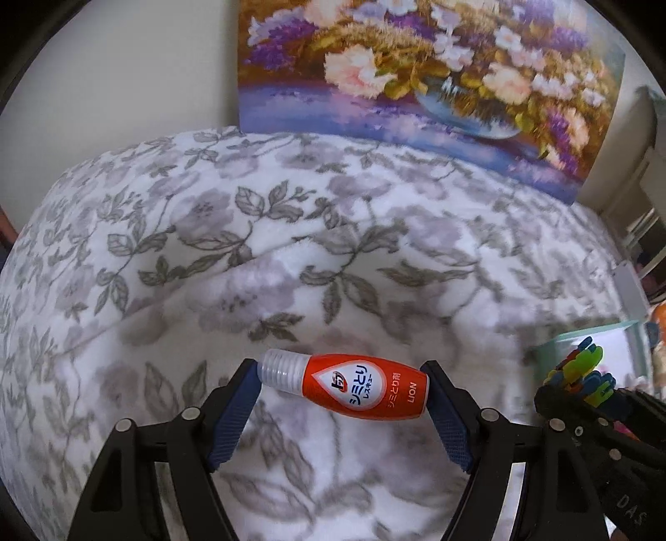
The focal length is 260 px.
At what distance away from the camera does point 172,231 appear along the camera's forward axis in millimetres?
195

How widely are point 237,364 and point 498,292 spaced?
0.701 ft

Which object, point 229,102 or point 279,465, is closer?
point 279,465

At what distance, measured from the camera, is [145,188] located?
22.3cm

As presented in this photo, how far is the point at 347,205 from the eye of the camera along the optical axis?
22.3cm

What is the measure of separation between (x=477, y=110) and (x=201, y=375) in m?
0.412

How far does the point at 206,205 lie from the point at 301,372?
0.195 m

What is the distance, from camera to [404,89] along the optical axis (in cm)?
23.2

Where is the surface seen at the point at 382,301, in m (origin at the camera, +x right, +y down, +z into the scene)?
(0.032, 0.006, 0.180)

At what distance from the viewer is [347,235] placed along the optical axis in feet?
0.622

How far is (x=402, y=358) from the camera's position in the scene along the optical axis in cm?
16.2

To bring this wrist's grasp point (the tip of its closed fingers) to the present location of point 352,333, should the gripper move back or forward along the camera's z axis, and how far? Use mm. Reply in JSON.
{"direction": "forward", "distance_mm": 37}

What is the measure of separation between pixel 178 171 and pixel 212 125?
0.433ft

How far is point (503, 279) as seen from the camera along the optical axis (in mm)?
204

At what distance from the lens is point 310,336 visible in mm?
164

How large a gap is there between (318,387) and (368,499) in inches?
3.62

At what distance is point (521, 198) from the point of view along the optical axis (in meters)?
0.281

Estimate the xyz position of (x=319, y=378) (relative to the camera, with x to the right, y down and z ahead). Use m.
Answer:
(-0.007, 0.035, 0.100)

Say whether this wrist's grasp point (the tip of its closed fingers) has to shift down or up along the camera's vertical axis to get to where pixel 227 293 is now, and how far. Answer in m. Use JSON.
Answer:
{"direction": "up", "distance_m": 0.035}

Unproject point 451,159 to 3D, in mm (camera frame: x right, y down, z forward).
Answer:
(160, -187, 297)

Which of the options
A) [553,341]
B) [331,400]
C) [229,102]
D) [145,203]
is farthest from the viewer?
[229,102]

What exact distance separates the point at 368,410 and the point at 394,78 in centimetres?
33.6

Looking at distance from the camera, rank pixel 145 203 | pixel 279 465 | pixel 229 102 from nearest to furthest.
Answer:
pixel 279 465 → pixel 145 203 → pixel 229 102

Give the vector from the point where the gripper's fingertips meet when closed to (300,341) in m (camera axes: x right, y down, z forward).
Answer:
(-0.024, -0.003, 0.032)

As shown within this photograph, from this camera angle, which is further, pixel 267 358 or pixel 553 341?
pixel 553 341

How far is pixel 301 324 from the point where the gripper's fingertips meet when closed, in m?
0.046

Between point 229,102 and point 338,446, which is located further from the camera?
point 229,102
